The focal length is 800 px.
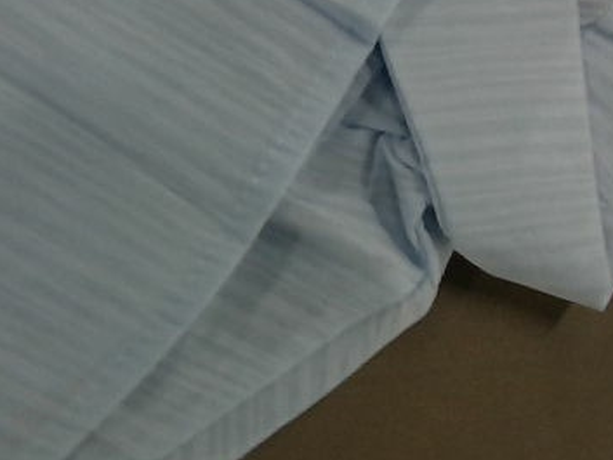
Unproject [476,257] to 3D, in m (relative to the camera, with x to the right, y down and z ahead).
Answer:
(0.039, 0.006, 0.185)

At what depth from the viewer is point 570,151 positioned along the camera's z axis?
19.6 cm

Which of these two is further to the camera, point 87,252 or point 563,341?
point 563,341

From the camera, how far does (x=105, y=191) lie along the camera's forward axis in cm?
17.2

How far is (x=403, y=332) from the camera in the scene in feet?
0.613

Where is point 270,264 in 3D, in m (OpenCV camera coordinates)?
(-0.008, 0.008, 0.179)

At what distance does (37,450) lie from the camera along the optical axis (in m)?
0.166

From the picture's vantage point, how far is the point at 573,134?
19.6cm

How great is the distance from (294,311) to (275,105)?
46mm

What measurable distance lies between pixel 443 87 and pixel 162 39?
6.6 cm

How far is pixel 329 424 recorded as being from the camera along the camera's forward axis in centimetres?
18.2

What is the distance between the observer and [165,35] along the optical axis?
0.176 m

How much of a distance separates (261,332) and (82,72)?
0.068 metres

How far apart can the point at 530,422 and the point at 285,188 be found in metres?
0.082

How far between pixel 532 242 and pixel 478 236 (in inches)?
0.57

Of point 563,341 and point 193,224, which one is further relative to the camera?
point 563,341

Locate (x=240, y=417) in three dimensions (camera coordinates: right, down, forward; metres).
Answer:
(-0.014, 0.041, 0.177)

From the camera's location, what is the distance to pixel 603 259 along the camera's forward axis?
195 millimetres

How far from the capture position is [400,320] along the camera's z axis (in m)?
0.185

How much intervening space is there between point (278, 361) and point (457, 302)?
0.045 m
